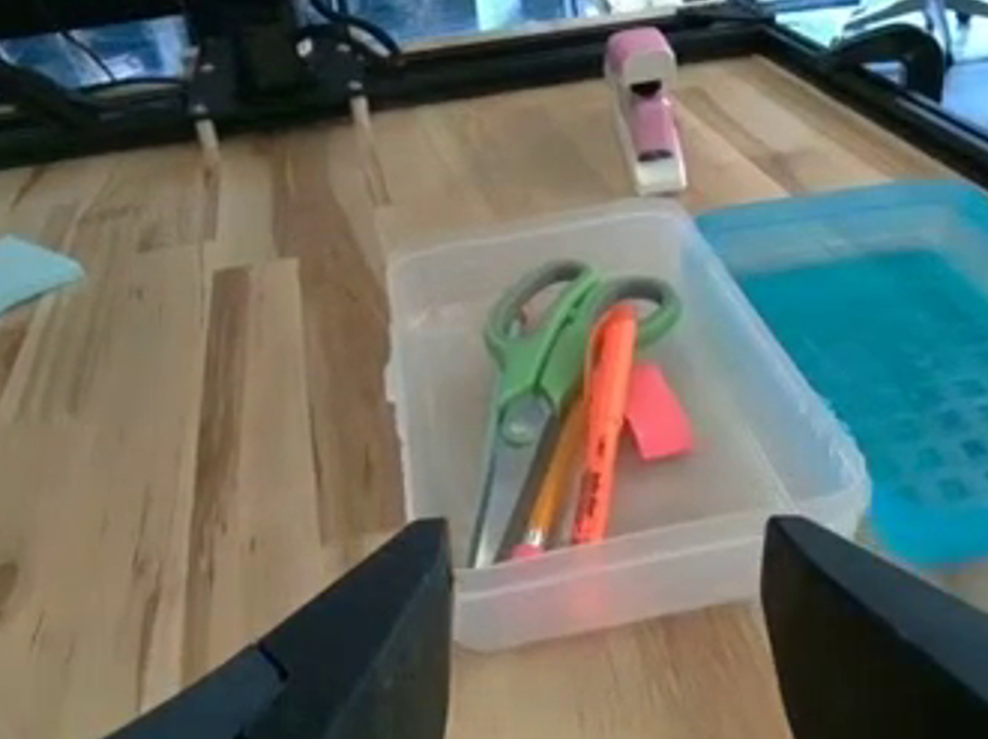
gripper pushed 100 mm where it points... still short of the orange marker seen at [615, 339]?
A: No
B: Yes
B

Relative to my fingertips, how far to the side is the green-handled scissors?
left: 9 mm

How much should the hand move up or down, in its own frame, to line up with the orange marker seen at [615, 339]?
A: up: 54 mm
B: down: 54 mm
B

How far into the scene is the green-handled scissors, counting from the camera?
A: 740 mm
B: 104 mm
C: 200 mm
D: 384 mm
D

